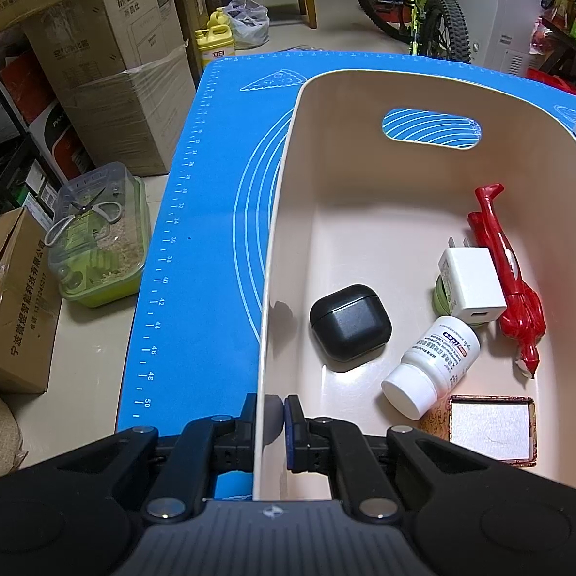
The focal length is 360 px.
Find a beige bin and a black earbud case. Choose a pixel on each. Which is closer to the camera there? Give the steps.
Beige bin: pixel (273, 272), depth ≈ 14.0 cm
Black earbud case: pixel (350, 322), depth ≈ 22.2 cm
Compare the depths: 14.0 < 22.2
Answer: beige bin
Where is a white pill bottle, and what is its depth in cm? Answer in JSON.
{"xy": [431, 367], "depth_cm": 19.4}
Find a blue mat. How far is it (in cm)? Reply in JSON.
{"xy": [196, 204], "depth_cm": 31.1}
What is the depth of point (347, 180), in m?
0.278
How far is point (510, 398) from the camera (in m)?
0.209
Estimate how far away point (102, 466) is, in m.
0.076
